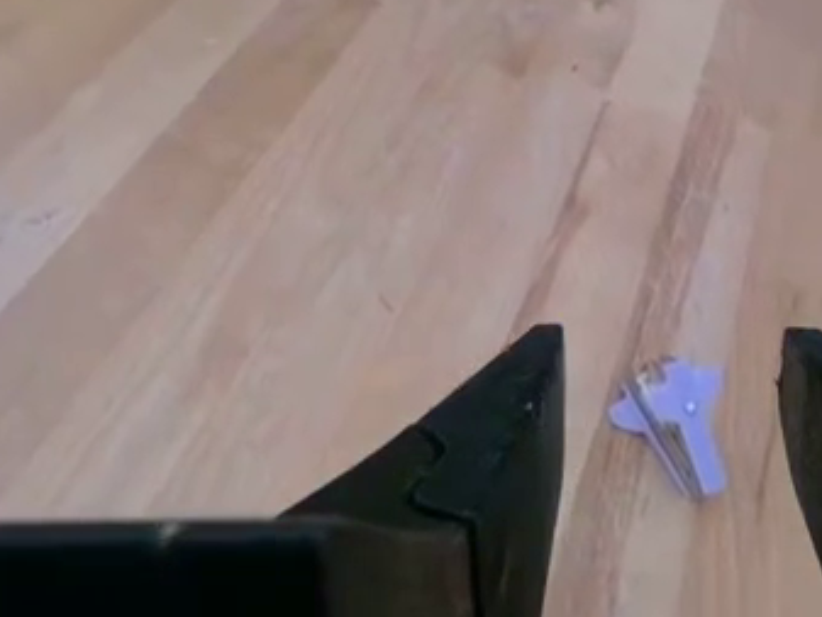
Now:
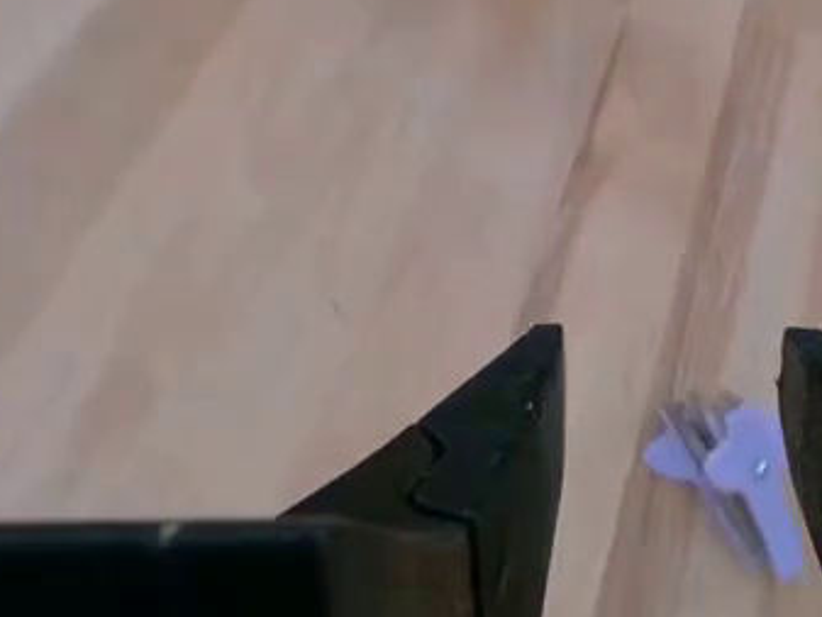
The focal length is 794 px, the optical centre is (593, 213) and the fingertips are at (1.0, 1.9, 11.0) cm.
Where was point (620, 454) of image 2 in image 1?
[591, 413]
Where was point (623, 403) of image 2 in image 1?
[593, 377]
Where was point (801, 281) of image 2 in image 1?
[734, 292]
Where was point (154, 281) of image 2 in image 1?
[244, 280]
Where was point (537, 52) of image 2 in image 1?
[535, 124]
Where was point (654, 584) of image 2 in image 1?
[613, 504]
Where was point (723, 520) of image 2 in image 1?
[664, 457]
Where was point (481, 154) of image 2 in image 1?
[491, 195]
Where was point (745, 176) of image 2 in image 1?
[692, 216]
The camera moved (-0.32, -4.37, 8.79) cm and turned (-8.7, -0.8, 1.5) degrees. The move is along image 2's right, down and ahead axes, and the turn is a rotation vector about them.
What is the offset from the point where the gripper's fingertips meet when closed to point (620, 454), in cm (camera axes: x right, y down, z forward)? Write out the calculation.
Same point in image 1: (591, 413)
Lens distortion: small
With the camera's turn undone = (591, 413) rotated by (8.7, 0.8, -1.5) degrees = (606, 288)
Shift in y = 288 - 454 = -166 px
Pixels from centre = 288 - 213 = 75 px
Depth = (focal length * move down - pixels from centre * move ahead) / shift = (794 * (-4.37) - 75 * 8.79) / (-166) = (-3469.78 - 659.25) / (-166) = -4129.03 / (-166) = 24.9 cm
Right of the camera = (x - centre x) * depth / focal length = (620 - 593) * 24.9 / 794 = 0.8 cm
Down from the camera = (y - centre y) * depth / focal length = (454 - 213) * 24.9 / 794 = 7.6 cm
From the fingertips = (right, down, depth) - fingertips = (0.8, 7.6, 24.9) - (1.0, 1.9, 11.0) = (-0.2, 5.7, 13.9) cm
Between the fingers? no
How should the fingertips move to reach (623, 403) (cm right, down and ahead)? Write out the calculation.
Same point in image 1: (593, 377)
Lens distortion: small
With the camera's turn undone = (593, 377) rotated by (8.7, 0.8, -1.5) degrees = (607, 254)
Shift in y = 254 - 403 = -149 px
Pixels from centre = 254 - 213 = 41 px
Depth = (focal length * move down - pixels from centre * move ahead) / shift = (794 * (-4.37) - 41 * 8.79) / (-149) = (-3469.78 - 360.39) / (-149) = -3830.17 / (-149) = 25.7 cm
Right of the camera = (x - centre x) * depth / focal length = (623 - 593) * 25.7 / 794 = 1.0 cm
Down from the camera = (y - centre y) * depth / focal length = (403 - 213) * 25.7 / 794 = 6.1 cm
From the fingertips = (right, down, depth) - fingertips = (1.0, 6.1, 25.7) - (1.0, 1.9, 11.0) = (0.0, 4.2, 14.7) cm
Between the fingers? no
